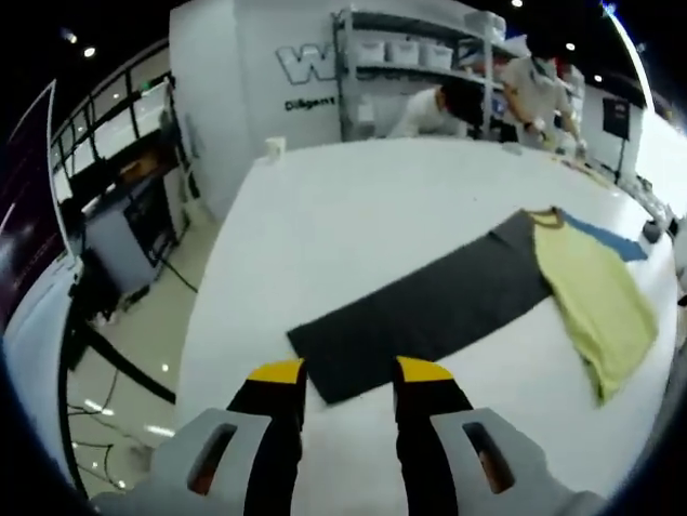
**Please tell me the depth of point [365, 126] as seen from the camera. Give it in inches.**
It's about 67.6 in away.

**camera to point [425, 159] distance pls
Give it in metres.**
Roughly 0.634 m.

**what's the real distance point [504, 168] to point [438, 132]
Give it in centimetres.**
They're about 68.6 cm apart.

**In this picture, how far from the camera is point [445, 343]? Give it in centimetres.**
Looks like 19.4 cm.

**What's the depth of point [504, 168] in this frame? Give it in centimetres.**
The depth is 60.6 cm.

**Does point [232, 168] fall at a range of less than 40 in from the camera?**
nope

